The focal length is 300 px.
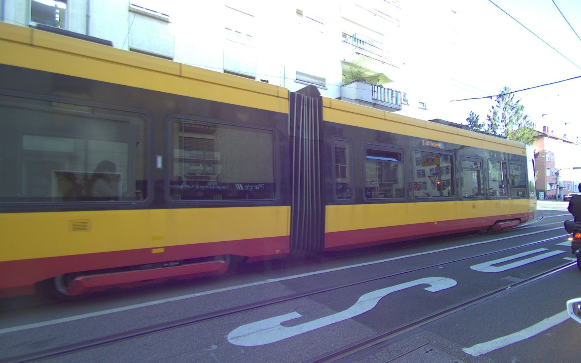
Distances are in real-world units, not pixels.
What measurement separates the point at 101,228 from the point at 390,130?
6022mm

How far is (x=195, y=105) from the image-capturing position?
176 inches

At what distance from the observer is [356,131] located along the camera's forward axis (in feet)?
21.1

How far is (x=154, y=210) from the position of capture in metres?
4.07

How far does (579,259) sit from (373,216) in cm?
376

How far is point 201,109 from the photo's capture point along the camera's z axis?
4535 mm

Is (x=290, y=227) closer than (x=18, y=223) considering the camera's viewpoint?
No

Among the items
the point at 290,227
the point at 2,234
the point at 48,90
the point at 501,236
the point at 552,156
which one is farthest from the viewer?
the point at 552,156

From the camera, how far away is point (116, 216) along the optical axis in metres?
3.86

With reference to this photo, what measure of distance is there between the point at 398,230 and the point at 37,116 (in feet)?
24.7

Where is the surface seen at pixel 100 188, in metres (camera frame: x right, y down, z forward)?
(-2.61, 0.06, 4.04)

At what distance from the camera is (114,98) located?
12.8 feet

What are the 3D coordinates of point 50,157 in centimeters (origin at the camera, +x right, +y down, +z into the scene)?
(-444, -46, 548)

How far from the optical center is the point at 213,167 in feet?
15.2

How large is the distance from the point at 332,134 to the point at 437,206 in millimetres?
4009

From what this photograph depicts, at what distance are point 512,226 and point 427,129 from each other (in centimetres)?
691

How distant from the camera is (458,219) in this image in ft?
28.7

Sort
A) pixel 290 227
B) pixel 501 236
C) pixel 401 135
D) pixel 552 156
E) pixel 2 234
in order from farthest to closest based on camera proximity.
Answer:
pixel 552 156 → pixel 501 236 → pixel 401 135 → pixel 290 227 → pixel 2 234

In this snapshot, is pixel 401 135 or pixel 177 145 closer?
pixel 177 145

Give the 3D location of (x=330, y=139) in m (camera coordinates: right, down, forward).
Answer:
(0.77, -0.86, 6.03)

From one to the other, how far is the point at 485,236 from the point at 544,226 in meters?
4.54

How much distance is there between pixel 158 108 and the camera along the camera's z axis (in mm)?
4180

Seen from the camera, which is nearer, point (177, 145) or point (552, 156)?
point (177, 145)
